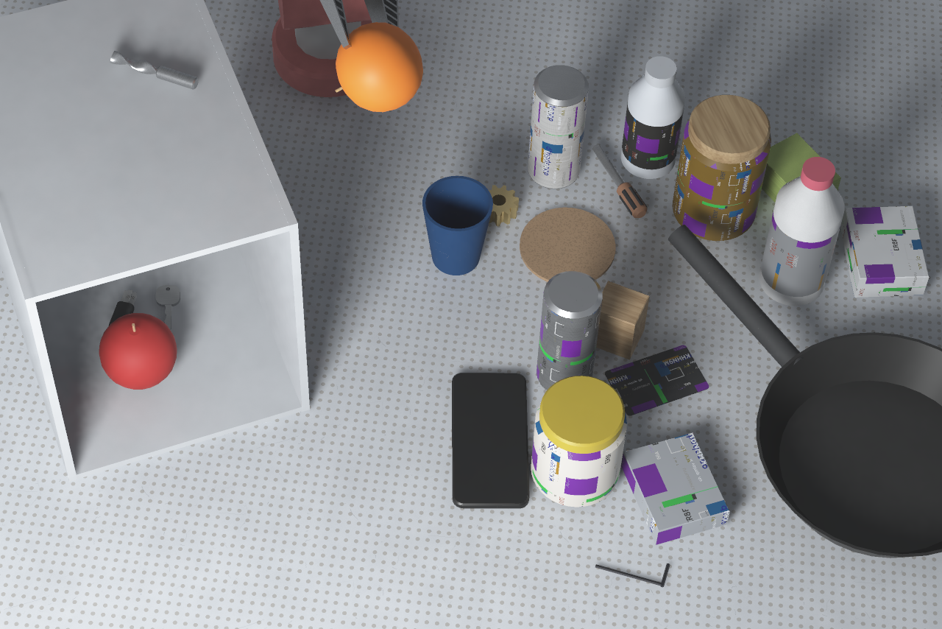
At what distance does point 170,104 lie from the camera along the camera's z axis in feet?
6.052

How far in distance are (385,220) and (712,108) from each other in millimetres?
343

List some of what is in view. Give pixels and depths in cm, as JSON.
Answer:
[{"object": "block", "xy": [621, 320], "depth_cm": 200.0}, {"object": "can", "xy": [557, 126], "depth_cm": 207.9}]

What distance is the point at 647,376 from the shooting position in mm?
2032

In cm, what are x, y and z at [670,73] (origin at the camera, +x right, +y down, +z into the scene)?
(19.3, -23.3, 207.6)

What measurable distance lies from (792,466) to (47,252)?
706 mm

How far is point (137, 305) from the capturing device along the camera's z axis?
6.749ft

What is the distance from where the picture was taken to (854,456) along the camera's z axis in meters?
1.983

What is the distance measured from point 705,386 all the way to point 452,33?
1.666ft

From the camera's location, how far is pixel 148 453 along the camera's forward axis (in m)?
1.961

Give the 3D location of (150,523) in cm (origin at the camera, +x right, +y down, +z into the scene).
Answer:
(-28.8, 18.7, 192.7)

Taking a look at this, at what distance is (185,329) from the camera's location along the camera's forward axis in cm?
204.2

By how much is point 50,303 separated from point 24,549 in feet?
0.868

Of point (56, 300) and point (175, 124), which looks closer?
point (175, 124)

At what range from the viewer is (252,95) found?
2.225 meters

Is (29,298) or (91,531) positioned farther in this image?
(91,531)

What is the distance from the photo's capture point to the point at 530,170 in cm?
216.0

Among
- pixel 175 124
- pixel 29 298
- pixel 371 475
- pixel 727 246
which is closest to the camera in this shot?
pixel 29 298
